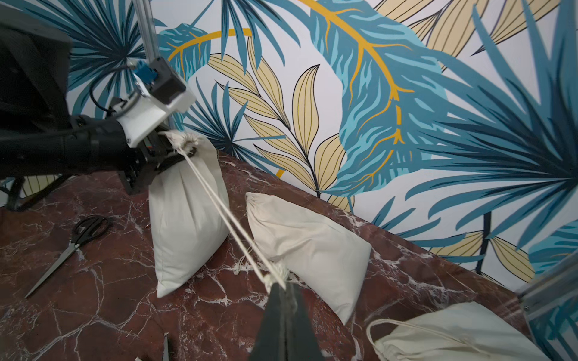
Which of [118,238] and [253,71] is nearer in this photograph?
[118,238]

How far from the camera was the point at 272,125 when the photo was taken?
620 millimetres

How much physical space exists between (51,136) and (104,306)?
31.6cm

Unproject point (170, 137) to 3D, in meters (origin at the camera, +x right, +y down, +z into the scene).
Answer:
(-0.152, -0.051, 0.272)

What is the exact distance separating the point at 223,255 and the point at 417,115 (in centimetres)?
51.3

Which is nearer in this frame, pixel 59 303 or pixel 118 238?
pixel 59 303

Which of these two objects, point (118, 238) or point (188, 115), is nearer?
point (118, 238)

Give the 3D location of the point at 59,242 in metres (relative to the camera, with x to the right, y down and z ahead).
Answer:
(-0.475, 0.129, 0.427)

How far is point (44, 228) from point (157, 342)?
37.5cm

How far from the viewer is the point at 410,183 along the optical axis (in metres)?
0.506

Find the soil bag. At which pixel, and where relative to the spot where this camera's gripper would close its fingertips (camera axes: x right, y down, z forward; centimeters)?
(184, 219), offset (-15.1, 0.8, 21.2)

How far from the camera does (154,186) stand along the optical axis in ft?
0.958

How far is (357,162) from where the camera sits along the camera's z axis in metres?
0.547

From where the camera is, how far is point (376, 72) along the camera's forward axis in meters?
0.441

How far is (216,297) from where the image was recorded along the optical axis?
386mm

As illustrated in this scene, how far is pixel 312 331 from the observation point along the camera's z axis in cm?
6.6

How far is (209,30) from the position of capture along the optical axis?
575 millimetres

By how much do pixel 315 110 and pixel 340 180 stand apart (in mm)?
199

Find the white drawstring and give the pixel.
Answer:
[225,212]
